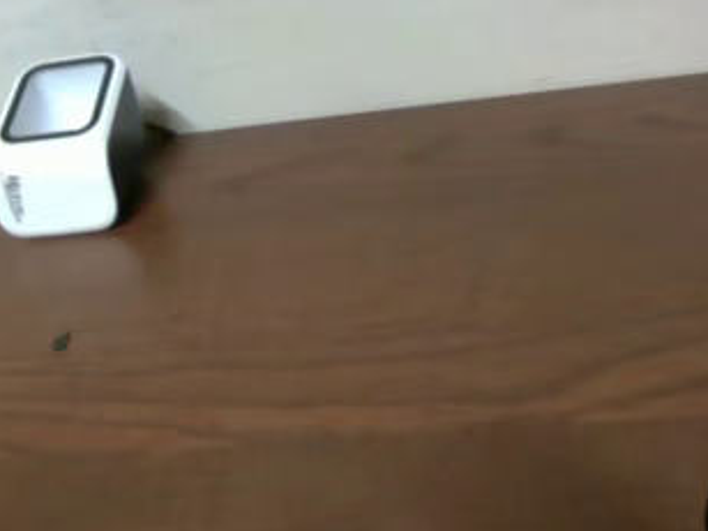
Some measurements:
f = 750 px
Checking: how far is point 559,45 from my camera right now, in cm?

Approximately 57.5 centimeters

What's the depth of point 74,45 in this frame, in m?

Approximately 0.583 meters

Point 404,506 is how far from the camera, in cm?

Approximately 29.0 centimeters

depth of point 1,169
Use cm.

Approximately 47.9 centimeters

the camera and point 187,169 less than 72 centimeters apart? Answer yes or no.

Yes

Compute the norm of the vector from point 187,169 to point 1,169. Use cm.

Approximately 13.6 centimeters

